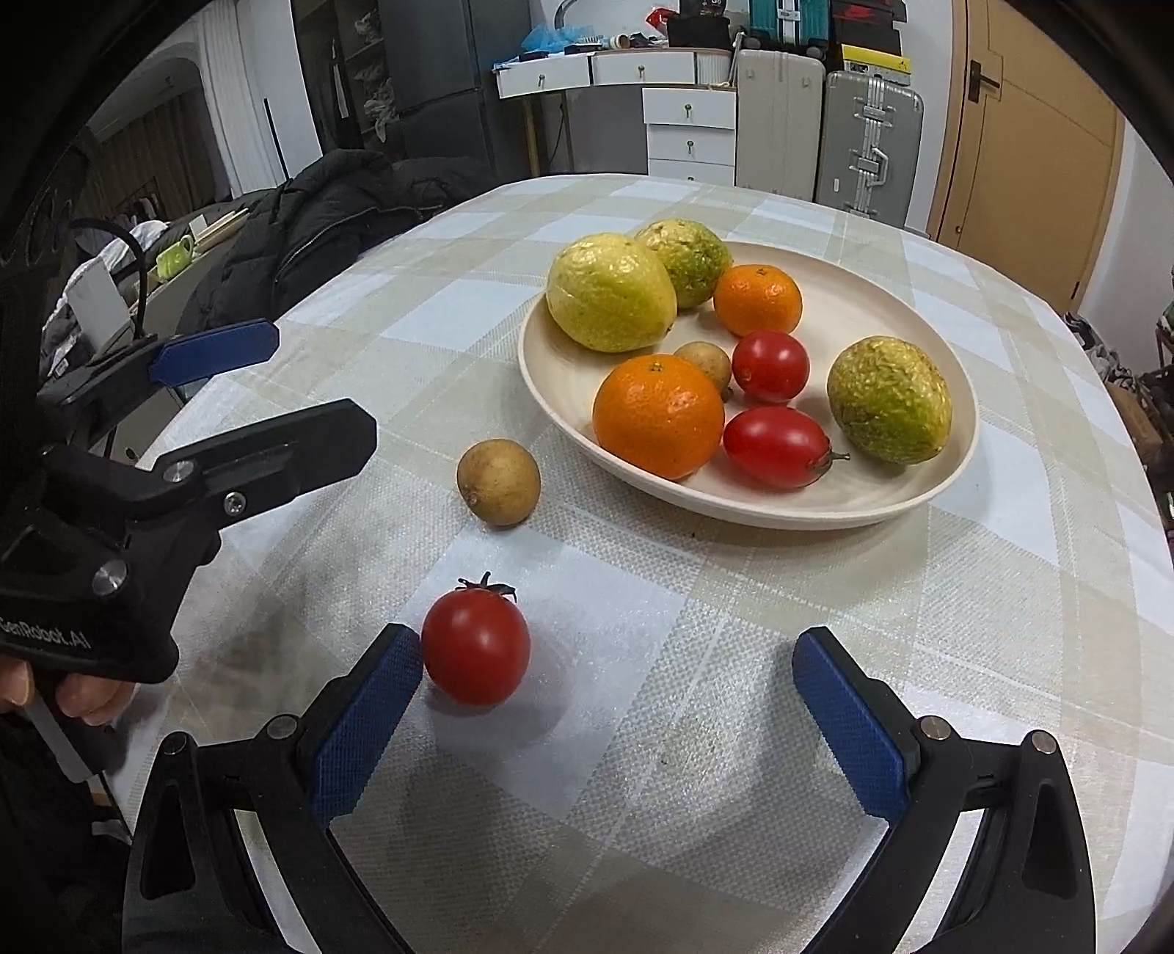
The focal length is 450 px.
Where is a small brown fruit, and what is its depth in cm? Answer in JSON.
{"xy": [499, 481], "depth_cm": 13.7}
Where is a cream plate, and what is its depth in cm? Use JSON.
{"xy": [845, 310], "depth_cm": 21.0}
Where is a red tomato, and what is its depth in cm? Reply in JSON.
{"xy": [475, 637], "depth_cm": 10.4}
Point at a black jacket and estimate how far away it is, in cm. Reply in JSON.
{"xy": [352, 200], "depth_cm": 58.2}
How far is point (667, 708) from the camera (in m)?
0.114
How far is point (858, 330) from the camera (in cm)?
20.3
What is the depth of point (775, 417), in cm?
14.0
